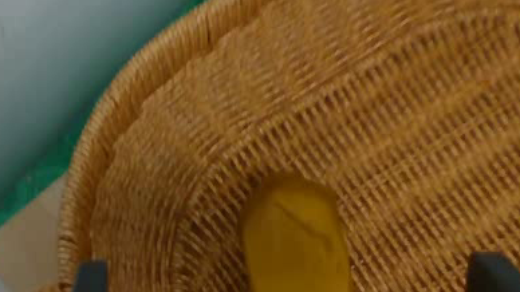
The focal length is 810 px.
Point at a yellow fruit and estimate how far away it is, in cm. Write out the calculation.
Pixel: (292, 228)
Opposite edges: (249, 278), (347, 262)
Size in the image = √((347 − 249)² + (278 − 262)²) = 99 px
Physical size ≈ 4.4 cm
Depth = focal length × physical size ÷ size in the image = 810 × 4.4 ÷ 99 = 36.0 cm
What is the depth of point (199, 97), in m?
0.428
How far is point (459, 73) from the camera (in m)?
0.439
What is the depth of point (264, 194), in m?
0.385
